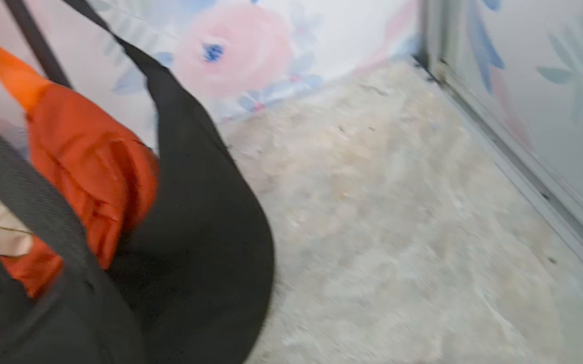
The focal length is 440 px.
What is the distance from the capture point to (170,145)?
33.4cm

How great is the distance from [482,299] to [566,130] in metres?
0.175

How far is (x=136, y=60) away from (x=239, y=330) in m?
0.228

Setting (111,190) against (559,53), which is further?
(559,53)

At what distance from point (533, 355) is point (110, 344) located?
0.303 meters

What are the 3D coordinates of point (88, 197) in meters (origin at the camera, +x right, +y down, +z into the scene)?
(-0.141, 0.010, 0.280)

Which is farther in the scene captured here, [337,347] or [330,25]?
[330,25]

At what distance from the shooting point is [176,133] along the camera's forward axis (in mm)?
337

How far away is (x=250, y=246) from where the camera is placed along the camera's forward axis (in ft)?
1.306

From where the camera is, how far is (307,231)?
465 millimetres

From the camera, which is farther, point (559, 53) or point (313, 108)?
point (313, 108)

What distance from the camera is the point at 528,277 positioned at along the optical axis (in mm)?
414

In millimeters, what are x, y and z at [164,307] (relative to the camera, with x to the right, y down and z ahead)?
(-111, 102, 365)

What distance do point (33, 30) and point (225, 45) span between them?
0.991ft

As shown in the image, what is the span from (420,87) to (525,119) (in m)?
0.104

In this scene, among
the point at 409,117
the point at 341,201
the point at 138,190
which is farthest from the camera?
the point at 409,117

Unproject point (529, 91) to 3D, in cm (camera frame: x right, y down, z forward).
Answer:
(21.6, -8.2, 50.6)

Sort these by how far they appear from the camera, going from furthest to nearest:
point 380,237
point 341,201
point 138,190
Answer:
point 341,201 > point 380,237 > point 138,190

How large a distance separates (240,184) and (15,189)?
221 millimetres

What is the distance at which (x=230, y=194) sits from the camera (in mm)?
382

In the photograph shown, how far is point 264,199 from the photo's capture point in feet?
1.634

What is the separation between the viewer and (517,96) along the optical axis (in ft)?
1.728

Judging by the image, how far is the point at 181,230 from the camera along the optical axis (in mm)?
353
